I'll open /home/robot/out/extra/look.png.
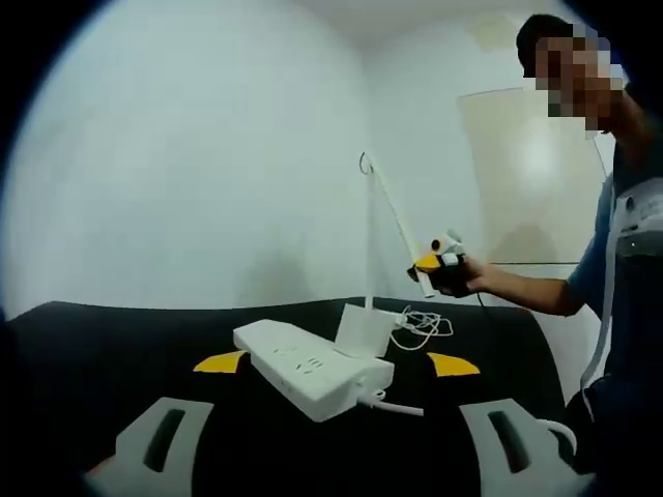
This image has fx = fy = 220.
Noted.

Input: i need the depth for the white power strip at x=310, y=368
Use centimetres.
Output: Approximately 18.3 centimeters.
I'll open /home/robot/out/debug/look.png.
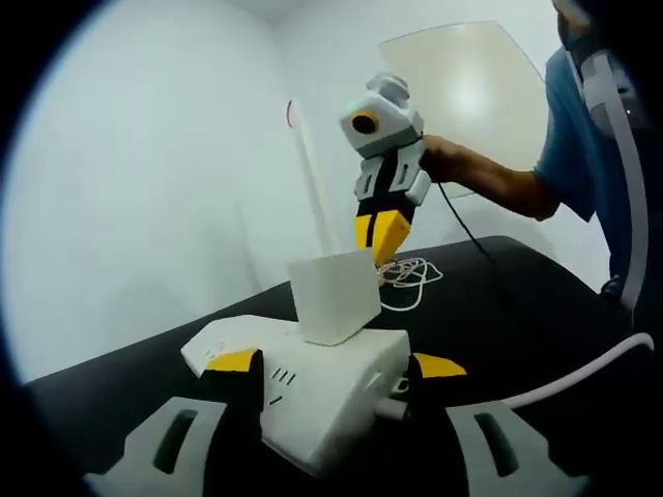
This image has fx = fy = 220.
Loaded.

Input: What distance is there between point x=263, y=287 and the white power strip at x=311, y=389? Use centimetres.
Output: My estimate is 58.6 centimeters.
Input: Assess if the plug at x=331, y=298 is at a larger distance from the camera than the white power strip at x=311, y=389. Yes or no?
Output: Yes.
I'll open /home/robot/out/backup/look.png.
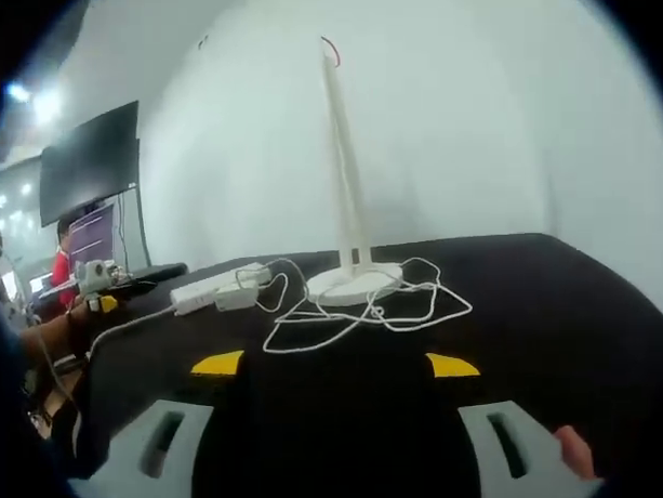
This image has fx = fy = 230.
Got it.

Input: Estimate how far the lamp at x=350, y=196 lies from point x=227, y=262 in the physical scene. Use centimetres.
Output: Straight line: 74.9 centimeters.
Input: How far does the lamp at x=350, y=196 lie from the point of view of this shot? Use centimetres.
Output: I'd estimate 32.0 centimeters.
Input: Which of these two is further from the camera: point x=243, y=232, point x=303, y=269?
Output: Point x=243, y=232, I'd say.
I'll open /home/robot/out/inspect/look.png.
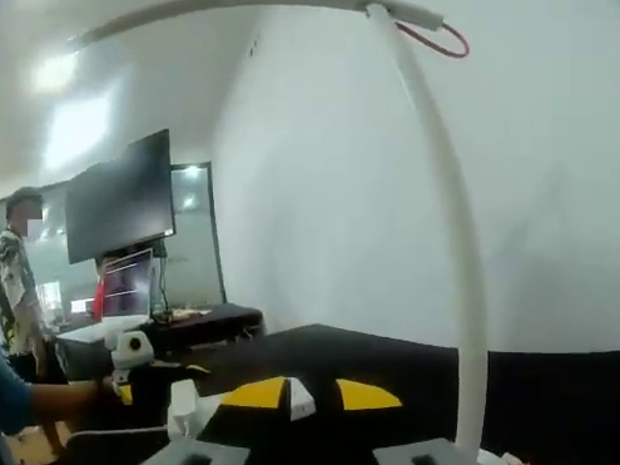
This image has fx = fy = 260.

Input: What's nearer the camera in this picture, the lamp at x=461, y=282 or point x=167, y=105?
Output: That would be the lamp at x=461, y=282.
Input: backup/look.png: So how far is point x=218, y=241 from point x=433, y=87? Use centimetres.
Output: Roughly 112.5 centimeters.
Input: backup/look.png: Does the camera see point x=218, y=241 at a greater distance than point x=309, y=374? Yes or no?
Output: Yes.
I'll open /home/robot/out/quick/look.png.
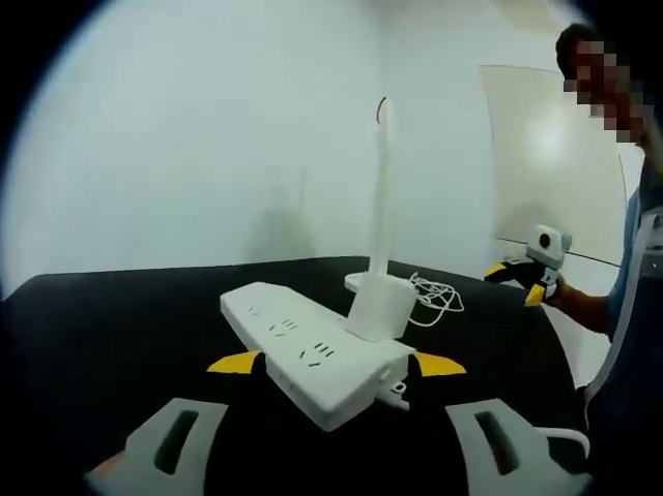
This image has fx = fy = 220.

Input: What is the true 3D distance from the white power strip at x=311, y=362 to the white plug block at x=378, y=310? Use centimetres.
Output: About 6.6 centimeters.
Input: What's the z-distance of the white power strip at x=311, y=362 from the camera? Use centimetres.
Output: Close to 13.5 centimeters.
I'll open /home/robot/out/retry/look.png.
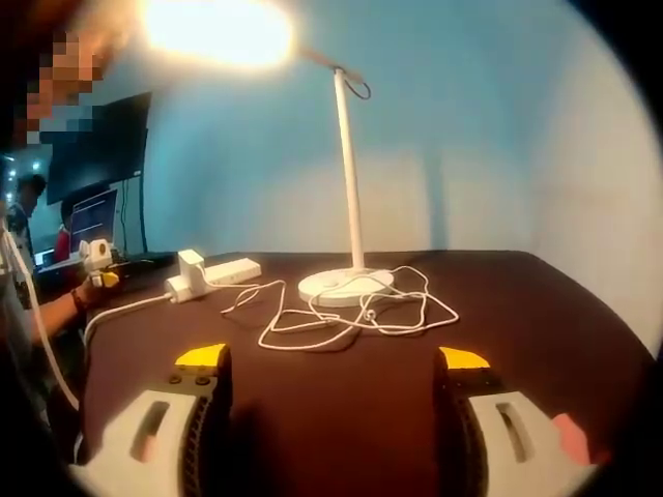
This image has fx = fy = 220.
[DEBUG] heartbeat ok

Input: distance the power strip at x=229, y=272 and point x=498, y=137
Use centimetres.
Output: Approximately 76.2 centimeters.
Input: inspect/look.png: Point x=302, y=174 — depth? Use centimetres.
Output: 94.8 centimeters or so.
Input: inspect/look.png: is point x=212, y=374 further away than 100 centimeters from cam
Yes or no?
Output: No.
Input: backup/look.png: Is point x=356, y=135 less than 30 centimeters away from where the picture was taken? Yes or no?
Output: No.
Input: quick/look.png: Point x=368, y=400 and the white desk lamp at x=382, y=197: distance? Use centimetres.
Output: Around 40.2 centimeters, point to point.
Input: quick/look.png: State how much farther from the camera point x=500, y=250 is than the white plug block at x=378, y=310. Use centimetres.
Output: Around 44.3 centimeters, I think.
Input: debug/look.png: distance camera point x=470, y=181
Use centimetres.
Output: Depth: 22.7 centimeters.
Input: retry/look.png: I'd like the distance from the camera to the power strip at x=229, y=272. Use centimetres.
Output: About 39.4 centimeters from the camera.
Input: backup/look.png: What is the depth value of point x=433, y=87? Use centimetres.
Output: Its depth is about 46.6 centimeters.
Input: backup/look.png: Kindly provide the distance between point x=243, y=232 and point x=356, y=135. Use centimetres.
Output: Best guess: 61.8 centimeters.
